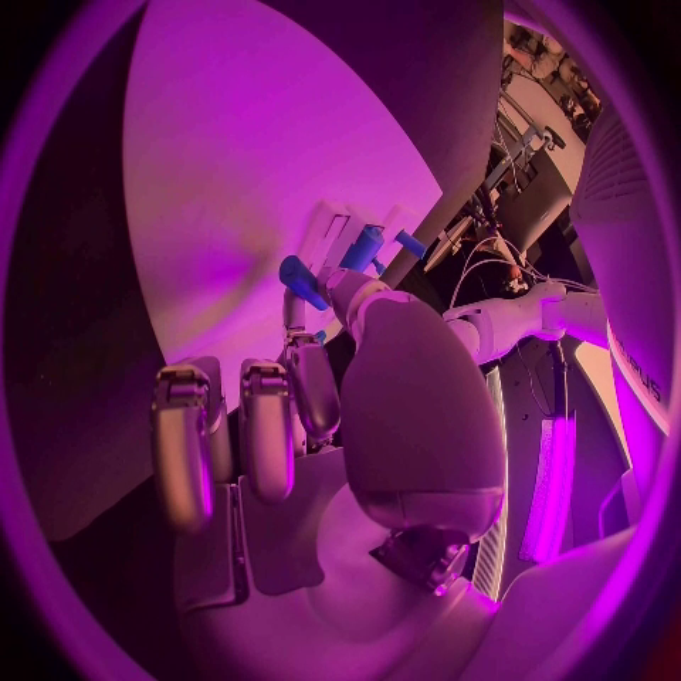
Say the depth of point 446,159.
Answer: 19.1 centimetres
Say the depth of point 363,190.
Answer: 13.7 centimetres
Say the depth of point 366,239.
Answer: 14.5 centimetres
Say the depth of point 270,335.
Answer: 21.2 centimetres
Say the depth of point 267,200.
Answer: 8.8 centimetres
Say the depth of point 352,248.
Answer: 15.3 centimetres
